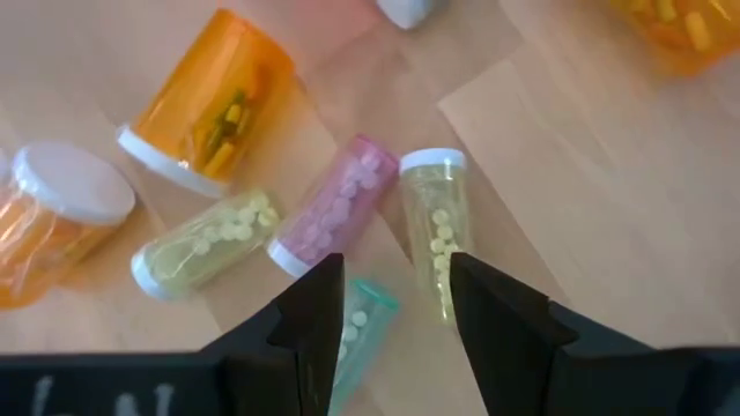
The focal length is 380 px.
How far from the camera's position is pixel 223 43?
150 millimetres

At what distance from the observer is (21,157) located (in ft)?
0.486

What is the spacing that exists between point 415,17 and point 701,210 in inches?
5.61

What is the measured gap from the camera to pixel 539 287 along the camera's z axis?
0.520 ft

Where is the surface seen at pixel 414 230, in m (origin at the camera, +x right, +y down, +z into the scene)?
(0.018, 0.009, 0.158)

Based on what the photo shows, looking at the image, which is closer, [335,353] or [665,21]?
[335,353]

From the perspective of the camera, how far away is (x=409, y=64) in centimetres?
17.2

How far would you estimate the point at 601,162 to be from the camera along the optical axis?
0.158 metres

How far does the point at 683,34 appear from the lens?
143mm

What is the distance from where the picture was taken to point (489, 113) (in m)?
0.165

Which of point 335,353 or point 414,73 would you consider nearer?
point 335,353

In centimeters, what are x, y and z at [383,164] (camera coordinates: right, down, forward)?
(0.5, -1.9, 15.8)

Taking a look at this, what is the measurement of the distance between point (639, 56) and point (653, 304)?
104mm

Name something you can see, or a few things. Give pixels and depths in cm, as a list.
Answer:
- orange bottle [214, 98]: 15.2 cm
- white cap [76, 184]: 15.7 cm

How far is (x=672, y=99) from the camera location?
0.155 meters

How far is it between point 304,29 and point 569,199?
5.68 inches
